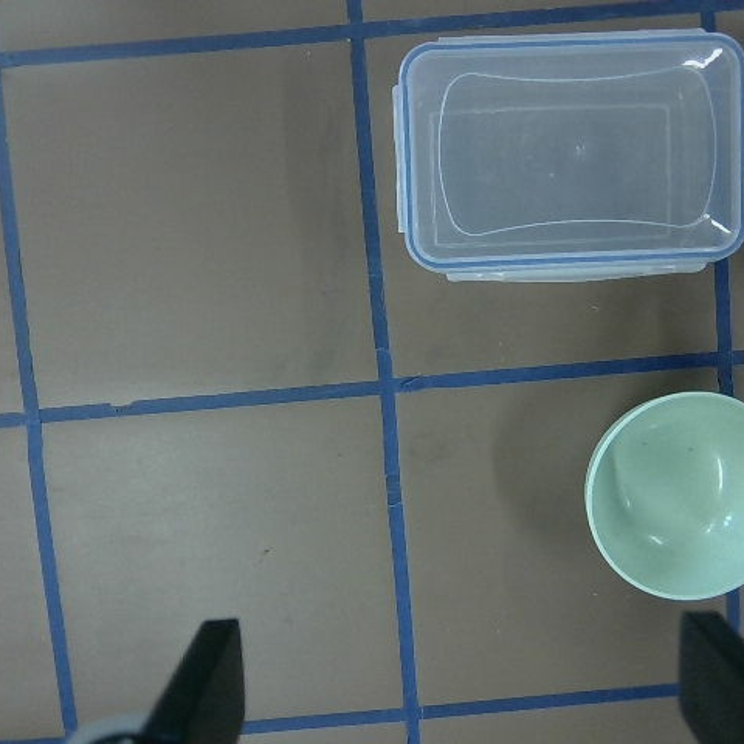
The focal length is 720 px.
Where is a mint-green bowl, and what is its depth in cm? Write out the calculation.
Position in the image: (690, 479)
Edge pixels: (691, 392), (691, 599)
Size in the image = 599 - 392 = 207 px
Physical size ~ 13.2 cm
Distance = focal length * physical size / size in the image = 720 * 13.2 / 207 = 45.9 cm
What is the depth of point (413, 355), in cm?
49.6
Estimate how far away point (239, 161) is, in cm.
48.3
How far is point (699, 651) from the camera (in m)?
0.135
